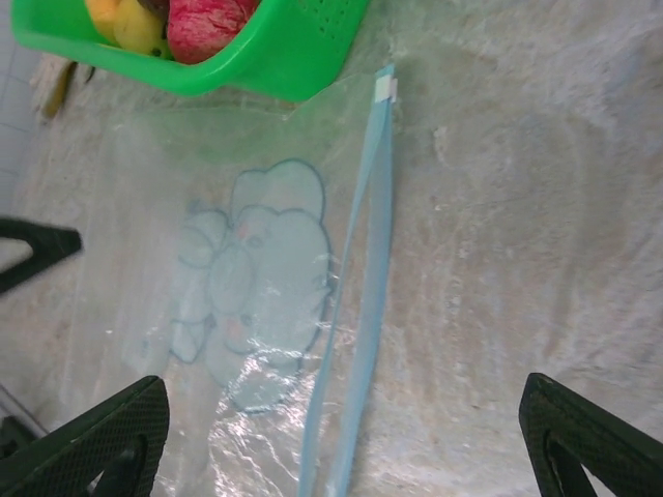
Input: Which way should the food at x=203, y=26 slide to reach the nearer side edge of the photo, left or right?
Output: left
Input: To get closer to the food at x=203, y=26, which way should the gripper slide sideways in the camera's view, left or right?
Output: left
